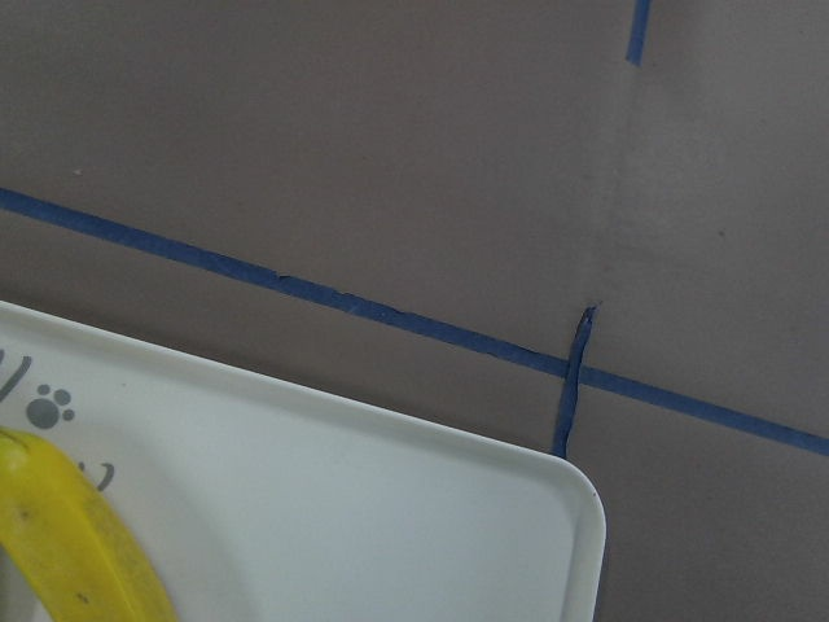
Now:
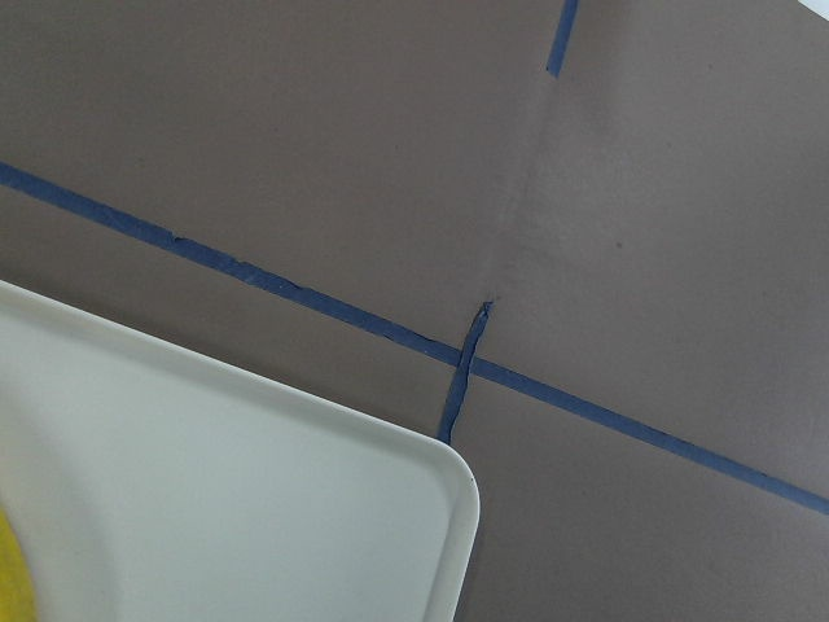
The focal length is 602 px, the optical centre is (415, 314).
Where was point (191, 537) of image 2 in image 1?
[324, 570]
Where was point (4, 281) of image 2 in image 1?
[128, 337]
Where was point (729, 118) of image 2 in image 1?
[826, 84]
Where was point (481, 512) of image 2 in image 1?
[607, 528]
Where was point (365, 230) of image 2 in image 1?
[460, 247]
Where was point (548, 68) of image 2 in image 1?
[628, 57]
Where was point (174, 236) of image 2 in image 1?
[277, 275]
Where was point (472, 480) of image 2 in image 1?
[594, 494]
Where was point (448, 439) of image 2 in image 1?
[564, 454]
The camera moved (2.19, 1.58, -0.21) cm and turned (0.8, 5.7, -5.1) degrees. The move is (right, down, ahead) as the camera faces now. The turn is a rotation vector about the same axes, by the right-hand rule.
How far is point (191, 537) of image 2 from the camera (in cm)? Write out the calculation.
In image 1: (324, 570)
Lens distortion: small
Without the rotation = (324, 570) rotated by (-0.8, -5.7, 5.1) degrees = (237, 574)
Shift in x = 237 - 191 = 46 px
Pixels from centre = 237 - 415 = -178 px
Depth = (focal length * move right - pixels from centre * move ahead) / shift = (602 * 2.19 - (-178) * (-0.21)) / 46 = (1318.38 - 37.38) / 46 = 1281 / 46 = 27.8 cm
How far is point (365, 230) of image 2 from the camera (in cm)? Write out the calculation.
In image 1: (460, 247)
Lens distortion: small
Without the rotation = (460, 247) rotated by (-0.8, -5.7, 5.1) degrees = (405, 257)
Shift in x = 405 - 365 = 40 px
Pixels from centre = 405 - 415 = -10 px
Depth = (focal length * move right - pixels from centre * move ahead) / shift = (602 * 2.19 - (-10) * (-0.21)) / 40 = (1318.38 - 2.1) / 40 = 1316.28 / 40 = 32.9 cm
